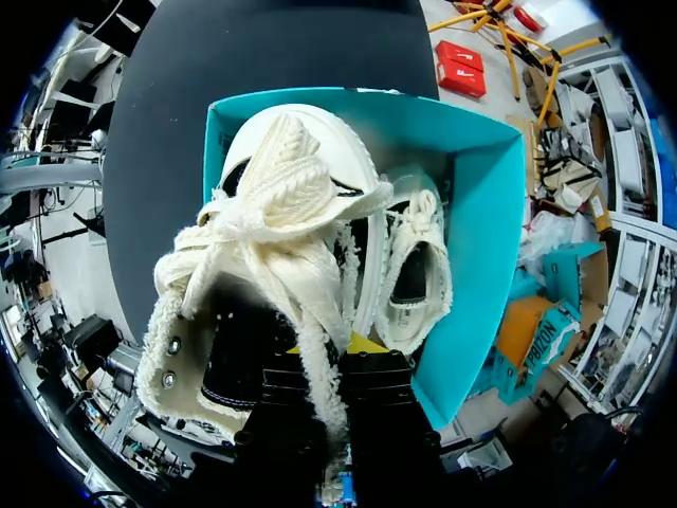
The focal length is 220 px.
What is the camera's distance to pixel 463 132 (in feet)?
0.605

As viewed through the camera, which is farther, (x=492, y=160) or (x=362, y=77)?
(x=362, y=77)

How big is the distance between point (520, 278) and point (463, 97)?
3.658 ft

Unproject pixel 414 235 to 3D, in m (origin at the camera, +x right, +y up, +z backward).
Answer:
(0.080, 0.018, -0.233)

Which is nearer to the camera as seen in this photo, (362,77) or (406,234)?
(406,234)

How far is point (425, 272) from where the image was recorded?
26.5 centimetres

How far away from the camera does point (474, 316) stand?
0.231 m

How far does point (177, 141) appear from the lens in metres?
0.265

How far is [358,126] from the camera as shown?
205 mm

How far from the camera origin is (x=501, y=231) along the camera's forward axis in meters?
0.194

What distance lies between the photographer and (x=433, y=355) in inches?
12.25

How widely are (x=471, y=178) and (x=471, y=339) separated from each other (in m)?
0.204

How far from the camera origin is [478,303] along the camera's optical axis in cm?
22.7

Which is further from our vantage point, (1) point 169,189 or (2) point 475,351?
(1) point 169,189

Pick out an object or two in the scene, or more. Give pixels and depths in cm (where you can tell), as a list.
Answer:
- shoebox (487, 212): 21.6 cm
- cream shoe (287, 212)

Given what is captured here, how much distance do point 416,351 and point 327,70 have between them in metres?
0.494

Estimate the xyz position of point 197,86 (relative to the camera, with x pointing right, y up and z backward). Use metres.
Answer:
(-0.244, 0.283, -0.242)

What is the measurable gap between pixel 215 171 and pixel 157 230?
0.270 meters
